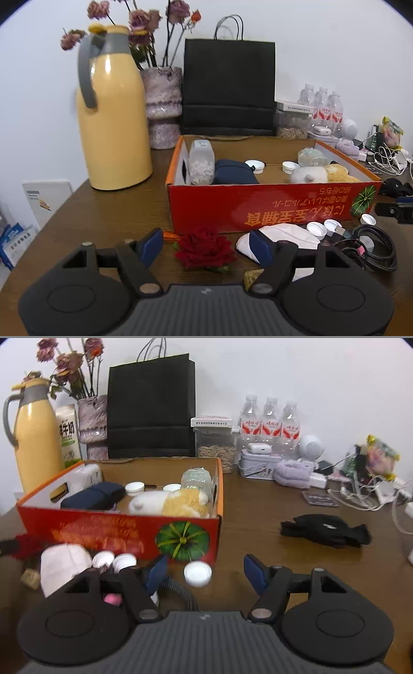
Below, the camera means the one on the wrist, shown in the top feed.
What distance separates the dark navy fabric pouch at x=236, y=171 from the camera? Report lengths in mm. Number only. 301
So is the brown wooden table at x=103, y=212 further from the camera than 100 millimeters, would you say? yes
From the camera, how far is the open red-and-orange cardboard box at x=258, y=204? Report lengths in mm. Number only. 209
Depth reading at point x=97, y=124? Report lengths in mm. Number only. 265
Does the gap between the lens and the dark red artificial rose at x=207, y=248 exceed 80 millimeters? yes
Is point x=242, y=222 less than 140 millimeters out from the lens? no
Depth of point x=174, y=34 from the viewer? Report lengths in mm. Number only. 457
Could you tell me how far apart the dark navy fabric pouch at x=236, y=171 and the brown wooden table at x=103, y=212 really are? Report lengths in mm. Number only. 221
